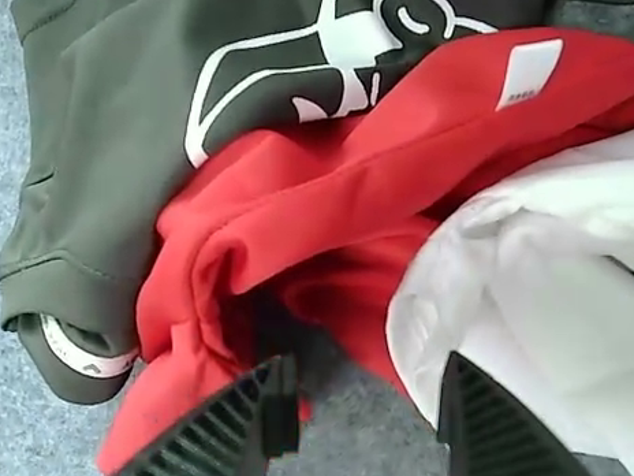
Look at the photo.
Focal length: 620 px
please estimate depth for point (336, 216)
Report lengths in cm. 14.3
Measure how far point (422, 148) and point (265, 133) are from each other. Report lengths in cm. 4.8
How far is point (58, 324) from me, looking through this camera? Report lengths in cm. 21.1
